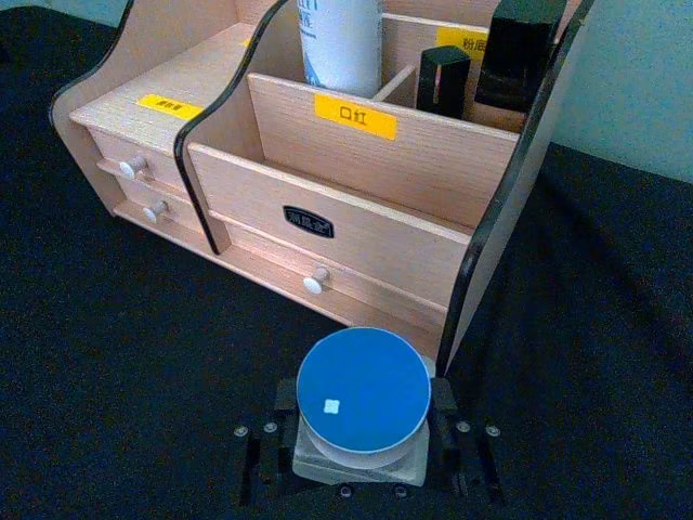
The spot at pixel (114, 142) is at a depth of 0.278 m.
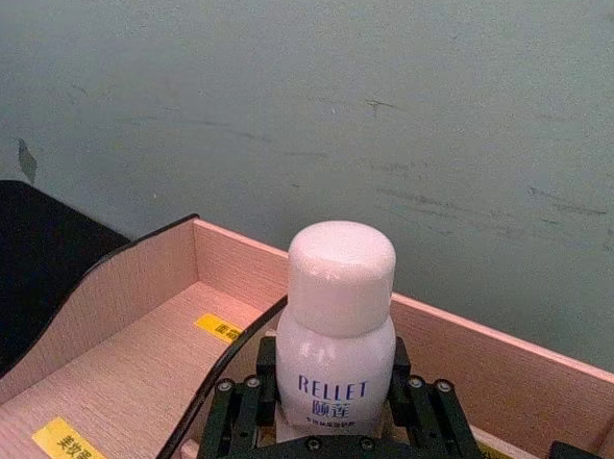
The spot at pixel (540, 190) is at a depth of 0.234 m.
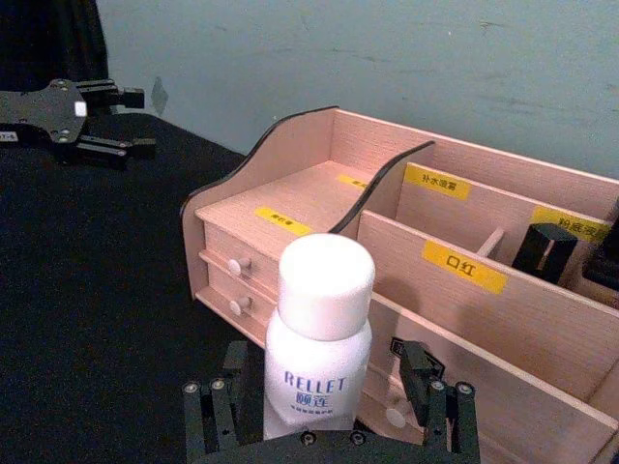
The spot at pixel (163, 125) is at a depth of 0.748 m.
